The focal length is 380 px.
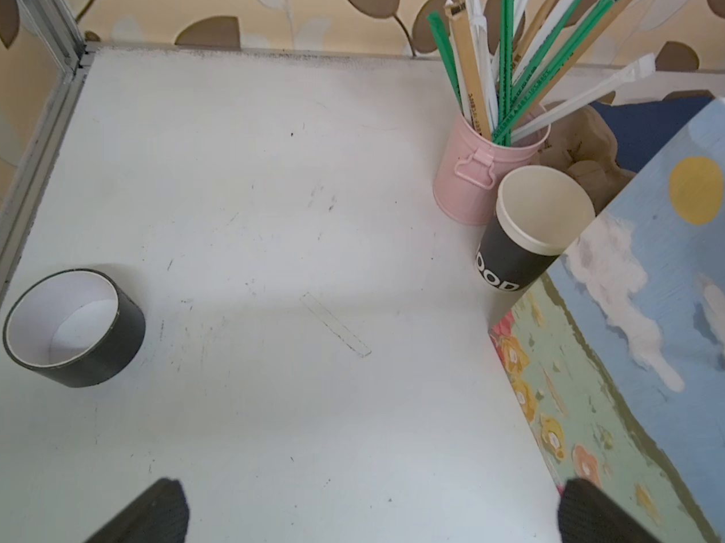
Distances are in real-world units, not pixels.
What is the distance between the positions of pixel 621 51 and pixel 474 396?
2.142ft

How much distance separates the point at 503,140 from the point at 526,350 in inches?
8.64

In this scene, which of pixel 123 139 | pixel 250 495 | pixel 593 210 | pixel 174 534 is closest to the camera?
pixel 174 534

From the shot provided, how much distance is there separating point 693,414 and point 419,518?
21.4 centimetres

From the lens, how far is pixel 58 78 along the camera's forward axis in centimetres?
58.1

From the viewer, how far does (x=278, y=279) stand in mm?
409

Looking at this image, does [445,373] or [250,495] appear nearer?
[250,495]

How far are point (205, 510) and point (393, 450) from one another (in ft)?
0.526

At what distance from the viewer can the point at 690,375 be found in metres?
0.189

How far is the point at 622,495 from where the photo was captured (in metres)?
0.253

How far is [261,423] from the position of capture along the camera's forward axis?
340 mm

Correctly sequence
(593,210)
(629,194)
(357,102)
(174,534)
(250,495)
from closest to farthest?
(174,534), (629,194), (250,495), (593,210), (357,102)

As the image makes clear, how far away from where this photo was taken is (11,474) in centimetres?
31.0

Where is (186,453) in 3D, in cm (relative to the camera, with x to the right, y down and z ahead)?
(-14.8, 14.5, 32.5)

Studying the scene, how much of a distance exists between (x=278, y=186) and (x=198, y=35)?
306mm

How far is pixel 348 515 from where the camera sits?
31.1 cm

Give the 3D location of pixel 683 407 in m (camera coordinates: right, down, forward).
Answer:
(0.172, 0.068, 0.196)

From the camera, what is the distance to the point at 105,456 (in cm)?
32.1

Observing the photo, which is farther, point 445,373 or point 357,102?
point 357,102

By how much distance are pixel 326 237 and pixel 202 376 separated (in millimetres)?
185

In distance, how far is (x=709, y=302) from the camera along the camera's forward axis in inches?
6.87

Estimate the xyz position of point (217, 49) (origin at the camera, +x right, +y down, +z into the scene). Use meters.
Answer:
(-0.223, -0.320, 0.611)

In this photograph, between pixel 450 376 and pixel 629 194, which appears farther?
pixel 450 376
